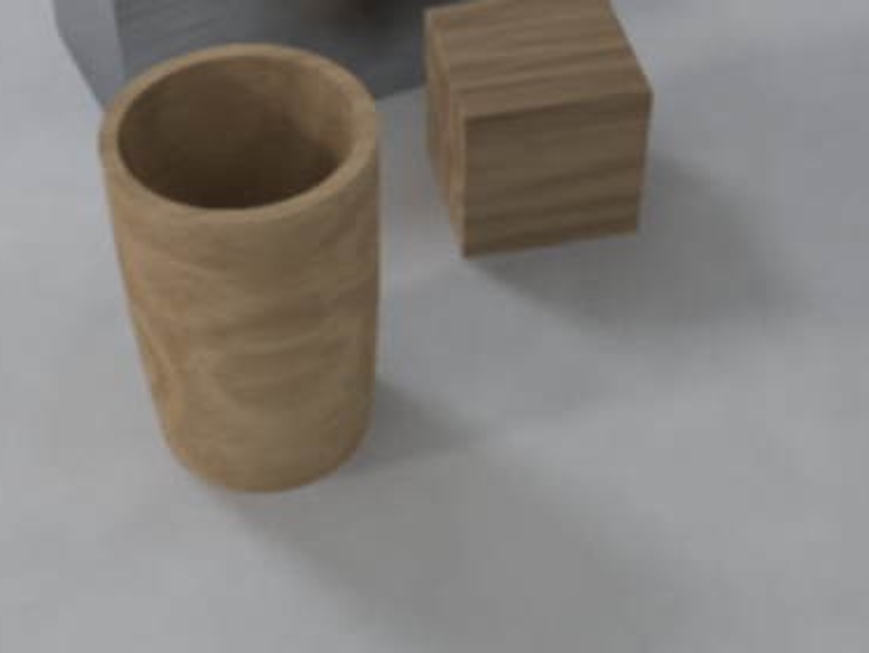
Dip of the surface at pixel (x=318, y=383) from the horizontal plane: 87°
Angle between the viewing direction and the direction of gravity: 45°
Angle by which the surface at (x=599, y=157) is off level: 90°
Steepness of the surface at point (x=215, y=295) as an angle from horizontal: 89°
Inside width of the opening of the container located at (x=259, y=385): 0.042 m
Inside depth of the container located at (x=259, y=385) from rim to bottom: 0.070 m
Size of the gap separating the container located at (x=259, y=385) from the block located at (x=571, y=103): 0.036 m
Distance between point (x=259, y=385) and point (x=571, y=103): 0.095 m
